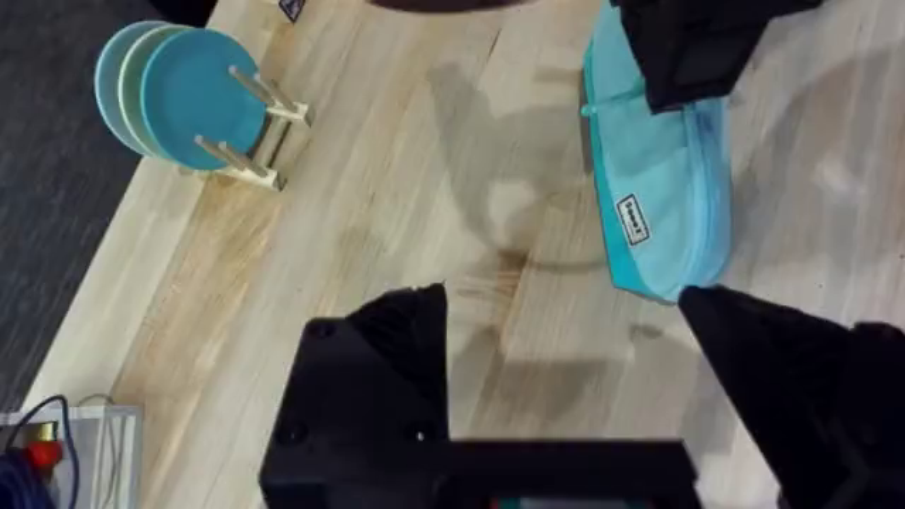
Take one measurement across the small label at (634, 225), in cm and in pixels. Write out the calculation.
Physical size: about 3.2 cm
Edge pixels: (624, 199), (641, 242)
Apparent size = sqrt((641 - 624)^2 + (242 - 199)^2) = 46 px
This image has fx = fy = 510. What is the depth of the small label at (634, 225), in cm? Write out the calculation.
Distance = focal length * physical size / apparent size = 510 * 3.2 / 46 = 35.5 cm
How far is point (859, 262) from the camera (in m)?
0.351
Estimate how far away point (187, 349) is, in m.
0.457
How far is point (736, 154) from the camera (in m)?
0.388
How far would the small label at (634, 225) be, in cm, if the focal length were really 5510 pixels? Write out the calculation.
Distance = focal length * physical size / apparent size = 5510 * 3.2 / 46 = 383.3 cm
